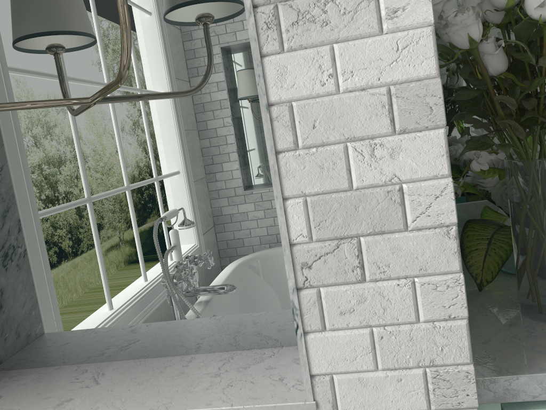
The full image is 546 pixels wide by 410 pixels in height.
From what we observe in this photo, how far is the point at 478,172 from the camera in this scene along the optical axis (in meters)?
1.07

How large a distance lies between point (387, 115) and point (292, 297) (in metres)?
0.29

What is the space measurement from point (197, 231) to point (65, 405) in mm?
366

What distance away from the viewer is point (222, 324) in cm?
90

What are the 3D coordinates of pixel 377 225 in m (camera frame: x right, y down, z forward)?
(0.14, 0.06, 0.66)

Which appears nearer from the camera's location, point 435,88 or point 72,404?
point 435,88

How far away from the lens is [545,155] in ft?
2.76

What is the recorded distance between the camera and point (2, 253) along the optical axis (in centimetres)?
95

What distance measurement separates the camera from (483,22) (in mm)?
846

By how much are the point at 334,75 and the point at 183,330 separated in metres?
0.57

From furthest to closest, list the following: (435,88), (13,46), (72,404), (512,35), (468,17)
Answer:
(512,35) > (13,46) > (72,404) > (468,17) > (435,88)

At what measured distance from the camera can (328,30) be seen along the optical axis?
0.63 m

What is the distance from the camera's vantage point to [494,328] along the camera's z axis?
2.91 feet

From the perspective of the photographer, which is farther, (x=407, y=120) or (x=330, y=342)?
(x=330, y=342)

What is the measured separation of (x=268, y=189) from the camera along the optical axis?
86 cm

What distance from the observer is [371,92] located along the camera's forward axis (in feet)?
2.08

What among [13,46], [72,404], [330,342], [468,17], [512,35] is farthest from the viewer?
[512,35]

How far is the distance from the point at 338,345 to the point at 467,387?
189 mm

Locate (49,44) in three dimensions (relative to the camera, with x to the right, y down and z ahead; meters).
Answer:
(-0.42, -0.26, 0.88)

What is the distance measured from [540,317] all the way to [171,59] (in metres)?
0.83

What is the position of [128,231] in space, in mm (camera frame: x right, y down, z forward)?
(-278, 89, 907)

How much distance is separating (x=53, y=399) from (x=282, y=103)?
2.16 ft
